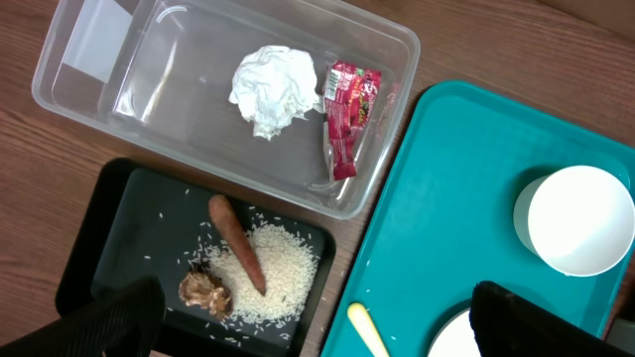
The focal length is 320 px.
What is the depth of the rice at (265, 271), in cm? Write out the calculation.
Physical size ≈ 11.3 cm
Edge pixels: (248, 231), (285, 318)
Size in pixels = √((285 − 248)² + (318 − 231)²) = 95 px
Depth = focal length × physical size ÷ size in pixels = 320 × 11.3 ÷ 95 = 38.1 cm
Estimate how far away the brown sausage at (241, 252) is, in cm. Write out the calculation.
Physical size ≈ 12.6 cm
Edge pixels: (212, 196), (263, 294)
Size in pixels = √((263 − 212)² + (294 − 196)²) = 110 px
Depth = focal length × physical size ÷ size in pixels = 320 × 12.6 ÷ 110 = 36.7 cm
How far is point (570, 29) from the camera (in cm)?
40.4
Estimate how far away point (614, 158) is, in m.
0.40
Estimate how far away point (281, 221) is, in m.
0.39
